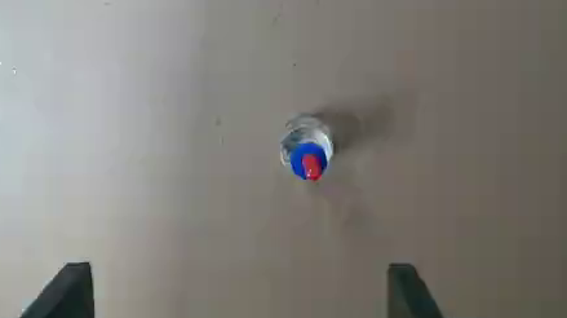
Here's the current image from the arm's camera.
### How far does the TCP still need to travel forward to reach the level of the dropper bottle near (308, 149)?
325 mm forward.

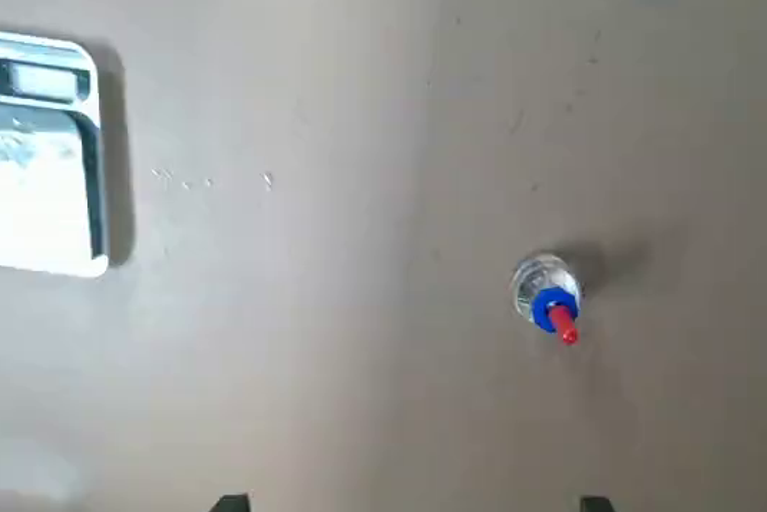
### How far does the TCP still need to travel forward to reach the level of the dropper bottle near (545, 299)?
281 mm forward.

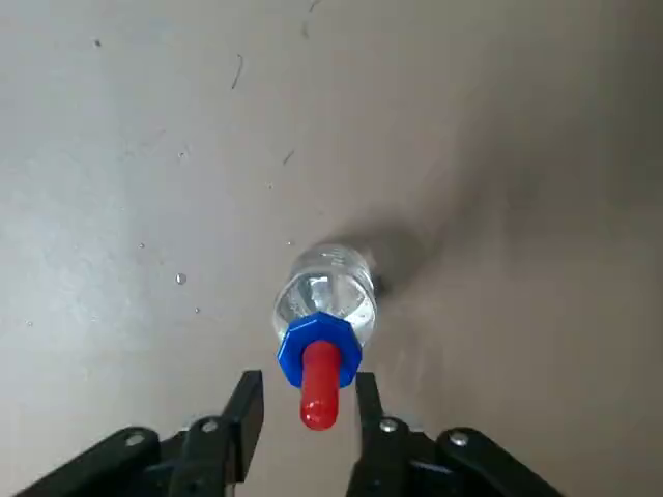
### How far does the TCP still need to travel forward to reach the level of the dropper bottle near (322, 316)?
21 mm forward.

